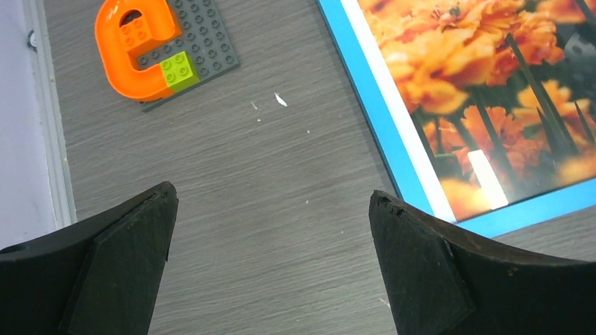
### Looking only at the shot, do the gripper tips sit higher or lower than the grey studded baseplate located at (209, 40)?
lower

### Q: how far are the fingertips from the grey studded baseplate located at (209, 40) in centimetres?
27.6

